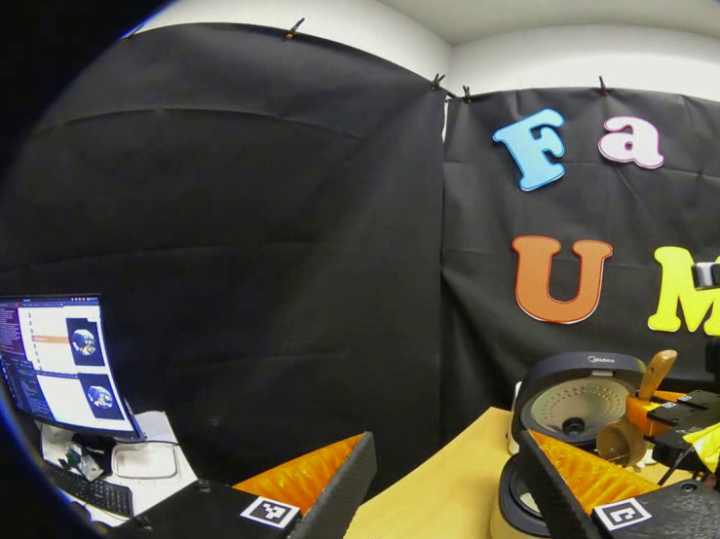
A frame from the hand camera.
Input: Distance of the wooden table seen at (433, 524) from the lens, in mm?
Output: Estimated at 345 mm.
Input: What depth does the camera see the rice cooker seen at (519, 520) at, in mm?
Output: Around 234 mm.
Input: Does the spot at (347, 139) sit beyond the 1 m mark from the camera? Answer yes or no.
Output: no
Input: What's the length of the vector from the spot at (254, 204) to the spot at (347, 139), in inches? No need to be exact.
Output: Best guess: 13 in.
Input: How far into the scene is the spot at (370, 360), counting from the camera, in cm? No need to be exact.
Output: It's about 85 cm away.
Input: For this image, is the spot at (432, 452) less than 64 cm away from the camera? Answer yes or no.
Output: no
